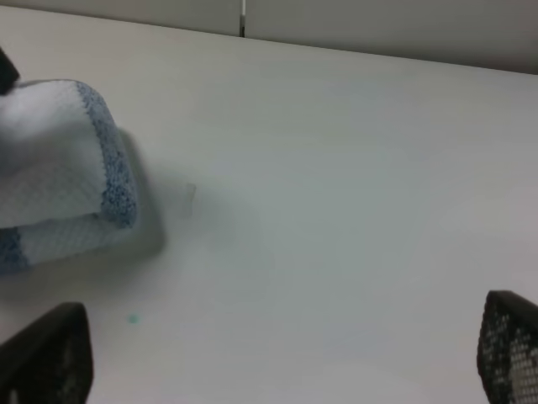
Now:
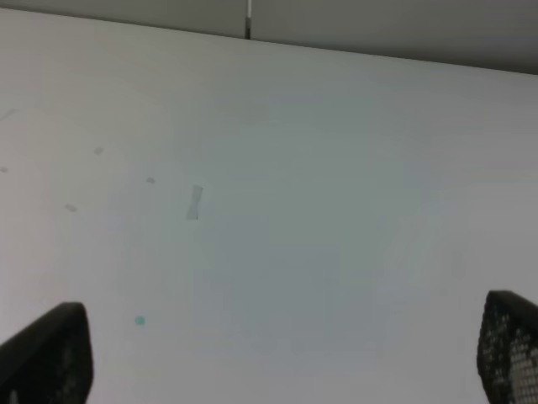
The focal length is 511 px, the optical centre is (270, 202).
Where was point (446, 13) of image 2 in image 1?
[441, 12]
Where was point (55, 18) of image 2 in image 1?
[49, 16]
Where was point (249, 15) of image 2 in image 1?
[243, 13]
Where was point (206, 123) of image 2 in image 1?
[201, 121]
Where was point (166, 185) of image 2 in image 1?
[161, 184]
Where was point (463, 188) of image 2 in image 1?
[457, 186]
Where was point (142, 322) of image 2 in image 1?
[137, 321]
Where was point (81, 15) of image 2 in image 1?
[76, 13]
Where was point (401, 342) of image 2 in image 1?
[395, 339]
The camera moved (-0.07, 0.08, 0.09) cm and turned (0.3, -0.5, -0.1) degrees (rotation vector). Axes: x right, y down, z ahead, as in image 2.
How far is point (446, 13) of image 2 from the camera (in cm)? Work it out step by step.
In image 1: (441, 12)
Lens distortion: small
With the camera's turn undone = (441, 12) rotated by (-0.3, 0.5, 0.1) degrees = (446, 15)
Parallax in y = 15 - 13 = 2 px, too small to triangulate
Depth by eye ~ 62.4 cm
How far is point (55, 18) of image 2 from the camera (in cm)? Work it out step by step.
In image 1: (49, 16)
Lens distortion: small
With the camera's turn undone = (49, 16) rotated by (-0.3, 0.5, 0.1) degrees = (55, 19)
Parallax in y = 19 - 18 = 1 px, too small to triangulate
Depth by eye ~ 65.1 cm
